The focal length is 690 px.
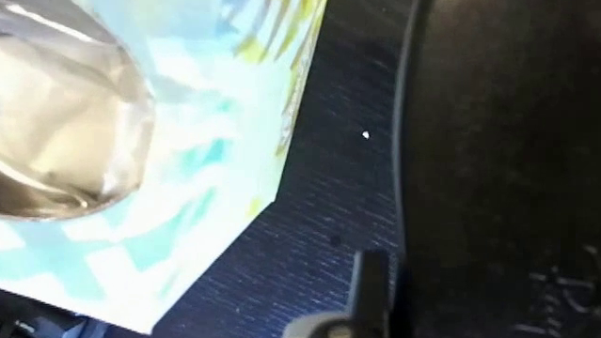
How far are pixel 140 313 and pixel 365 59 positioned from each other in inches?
5.97

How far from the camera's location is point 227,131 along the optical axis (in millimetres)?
212

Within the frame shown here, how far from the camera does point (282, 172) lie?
0.326 meters

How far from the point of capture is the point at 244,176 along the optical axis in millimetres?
252

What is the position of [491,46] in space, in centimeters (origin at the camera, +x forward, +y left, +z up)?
(13.3, -3.7, 2.4)

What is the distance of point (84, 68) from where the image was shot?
0.199 m

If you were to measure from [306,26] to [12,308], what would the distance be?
0.188 metres

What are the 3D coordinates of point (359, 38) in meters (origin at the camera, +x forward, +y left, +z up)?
(0.301, -0.026, 0.056)

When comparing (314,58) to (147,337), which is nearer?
(314,58)

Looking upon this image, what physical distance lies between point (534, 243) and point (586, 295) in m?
0.017

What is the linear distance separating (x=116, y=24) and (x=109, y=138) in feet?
0.107

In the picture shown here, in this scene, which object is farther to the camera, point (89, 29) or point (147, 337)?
point (147, 337)

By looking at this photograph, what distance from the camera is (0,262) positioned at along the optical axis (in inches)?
8.21

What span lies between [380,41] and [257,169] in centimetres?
8.1

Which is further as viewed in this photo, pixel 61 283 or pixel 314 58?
pixel 314 58

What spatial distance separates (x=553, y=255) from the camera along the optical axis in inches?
5.45

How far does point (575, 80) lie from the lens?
0.132 meters

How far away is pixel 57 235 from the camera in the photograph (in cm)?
20.2

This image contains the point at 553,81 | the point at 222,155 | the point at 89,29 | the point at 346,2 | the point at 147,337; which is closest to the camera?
the point at 553,81

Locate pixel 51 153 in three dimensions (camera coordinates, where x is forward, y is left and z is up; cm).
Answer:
(20.9, 6.9, 0.4)

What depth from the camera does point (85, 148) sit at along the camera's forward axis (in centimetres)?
20.6

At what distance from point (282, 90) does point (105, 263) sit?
0.097 metres

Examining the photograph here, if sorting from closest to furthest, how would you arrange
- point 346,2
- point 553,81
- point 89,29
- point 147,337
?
point 553,81, point 89,29, point 346,2, point 147,337
